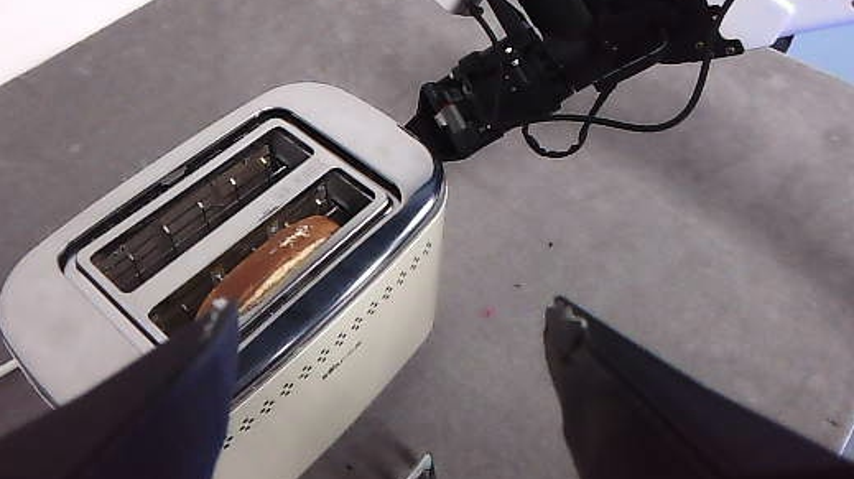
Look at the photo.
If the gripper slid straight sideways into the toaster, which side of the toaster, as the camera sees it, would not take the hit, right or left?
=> Left.
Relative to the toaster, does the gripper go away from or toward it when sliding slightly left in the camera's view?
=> Toward.
